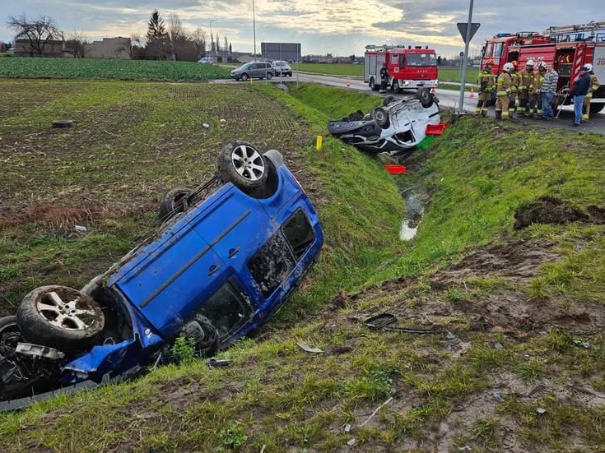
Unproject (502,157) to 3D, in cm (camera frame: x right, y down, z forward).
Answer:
(447, -154, 1028)

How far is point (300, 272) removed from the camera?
5.62 m

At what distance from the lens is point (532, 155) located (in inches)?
373

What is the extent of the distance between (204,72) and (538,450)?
51.4 metres

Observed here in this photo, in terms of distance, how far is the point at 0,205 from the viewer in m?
7.91

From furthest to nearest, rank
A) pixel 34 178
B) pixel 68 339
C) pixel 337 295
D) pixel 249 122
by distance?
pixel 249 122 > pixel 34 178 > pixel 337 295 > pixel 68 339

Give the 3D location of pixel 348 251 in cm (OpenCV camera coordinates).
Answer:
(77, 42, 785)

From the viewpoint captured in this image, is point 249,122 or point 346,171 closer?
point 346,171

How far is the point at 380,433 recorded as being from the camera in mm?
2822

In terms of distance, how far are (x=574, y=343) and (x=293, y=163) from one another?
8.58m

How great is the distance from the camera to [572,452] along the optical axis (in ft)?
8.34

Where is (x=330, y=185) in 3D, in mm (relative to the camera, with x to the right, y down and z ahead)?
(573, -832, 9501)

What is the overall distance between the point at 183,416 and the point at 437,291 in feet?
8.96

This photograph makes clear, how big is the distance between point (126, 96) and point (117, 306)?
24288 mm

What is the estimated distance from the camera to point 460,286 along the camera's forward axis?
185 inches

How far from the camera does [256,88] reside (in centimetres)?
3446

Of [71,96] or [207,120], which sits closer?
[207,120]

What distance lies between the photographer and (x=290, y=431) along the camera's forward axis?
2.92m

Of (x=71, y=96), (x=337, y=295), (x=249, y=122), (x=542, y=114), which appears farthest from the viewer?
(x=71, y=96)

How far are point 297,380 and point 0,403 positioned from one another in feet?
7.78

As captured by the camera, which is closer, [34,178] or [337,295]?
[337,295]

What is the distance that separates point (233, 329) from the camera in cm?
494

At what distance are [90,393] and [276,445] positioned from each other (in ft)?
5.72
